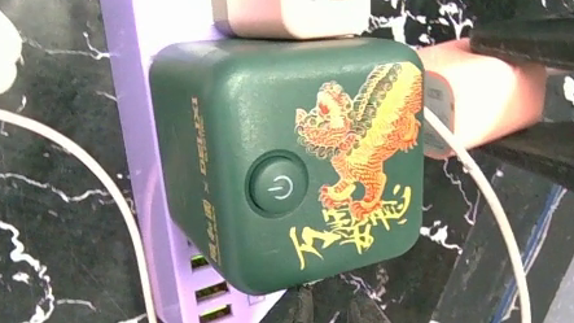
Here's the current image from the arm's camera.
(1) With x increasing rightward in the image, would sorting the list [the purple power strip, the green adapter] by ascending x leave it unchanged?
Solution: Yes
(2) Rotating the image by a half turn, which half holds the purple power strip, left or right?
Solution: Right
